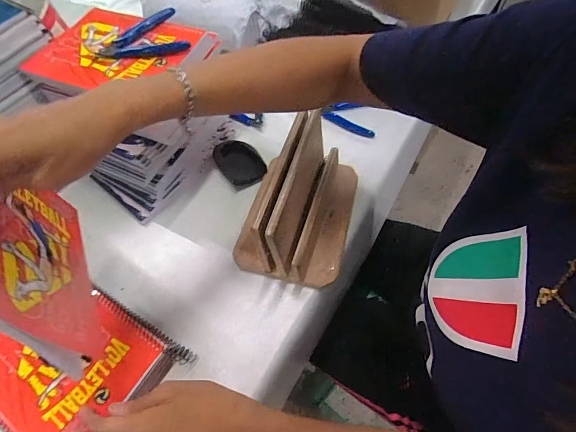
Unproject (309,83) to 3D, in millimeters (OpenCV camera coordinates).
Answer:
(20, -125, 341)

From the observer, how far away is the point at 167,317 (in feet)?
1.51

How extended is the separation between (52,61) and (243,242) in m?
0.33

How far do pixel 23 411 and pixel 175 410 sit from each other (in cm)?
17.5

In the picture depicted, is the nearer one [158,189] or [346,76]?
[346,76]

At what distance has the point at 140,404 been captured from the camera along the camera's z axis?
0.35m

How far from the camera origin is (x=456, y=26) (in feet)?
0.90

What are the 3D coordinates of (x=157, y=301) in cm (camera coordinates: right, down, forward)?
(-17.1, 11.3, 47.6)

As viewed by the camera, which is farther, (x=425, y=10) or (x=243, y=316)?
(x=425, y=10)

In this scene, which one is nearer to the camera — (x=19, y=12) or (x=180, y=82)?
(x=180, y=82)

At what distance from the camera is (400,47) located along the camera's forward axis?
314 millimetres

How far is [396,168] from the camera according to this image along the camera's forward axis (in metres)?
0.56

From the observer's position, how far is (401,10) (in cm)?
70.9

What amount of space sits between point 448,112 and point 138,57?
0.36 m

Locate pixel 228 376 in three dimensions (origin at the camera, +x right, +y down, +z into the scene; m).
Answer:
(-0.069, 0.186, 0.420)

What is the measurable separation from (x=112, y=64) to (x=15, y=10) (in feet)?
0.50

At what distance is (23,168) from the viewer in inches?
9.65

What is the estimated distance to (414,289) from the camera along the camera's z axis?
2.202ft

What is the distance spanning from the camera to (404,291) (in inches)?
26.54

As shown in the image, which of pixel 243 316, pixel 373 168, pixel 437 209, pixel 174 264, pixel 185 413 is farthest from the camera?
pixel 437 209

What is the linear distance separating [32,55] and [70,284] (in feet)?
1.07

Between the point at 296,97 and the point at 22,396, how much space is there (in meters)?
0.42

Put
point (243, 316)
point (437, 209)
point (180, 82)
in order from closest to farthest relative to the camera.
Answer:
point (180, 82) < point (243, 316) < point (437, 209)
